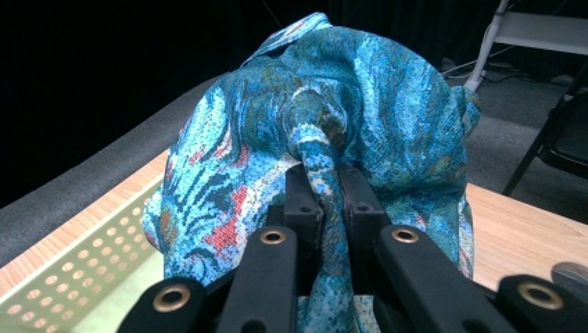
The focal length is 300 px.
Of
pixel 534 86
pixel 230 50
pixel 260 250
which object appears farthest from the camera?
pixel 534 86

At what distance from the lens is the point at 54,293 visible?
27.7 cm

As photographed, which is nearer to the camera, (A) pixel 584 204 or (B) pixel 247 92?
(B) pixel 247 92

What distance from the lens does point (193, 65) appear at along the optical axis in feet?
5.66

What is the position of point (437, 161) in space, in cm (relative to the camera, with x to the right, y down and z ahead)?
(5.2, -0.2, 10.9)

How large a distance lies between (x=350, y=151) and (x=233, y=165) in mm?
41

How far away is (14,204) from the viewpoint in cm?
128.4

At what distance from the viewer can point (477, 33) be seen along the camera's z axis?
1760 millimetres

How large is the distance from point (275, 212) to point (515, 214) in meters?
0.39

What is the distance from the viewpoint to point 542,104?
5.191 feet

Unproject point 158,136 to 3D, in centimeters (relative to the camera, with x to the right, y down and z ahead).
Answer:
(-69.9, -15.4, 156.1)

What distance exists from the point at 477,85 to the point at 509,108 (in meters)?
0.22

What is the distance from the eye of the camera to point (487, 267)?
1.049 feet

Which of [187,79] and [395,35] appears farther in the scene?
[395,35]

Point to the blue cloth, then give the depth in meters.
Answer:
[359,111], 0.106 meters

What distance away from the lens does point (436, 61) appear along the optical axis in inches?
75.98

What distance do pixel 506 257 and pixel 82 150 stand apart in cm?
163.1

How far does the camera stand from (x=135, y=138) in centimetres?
155.9
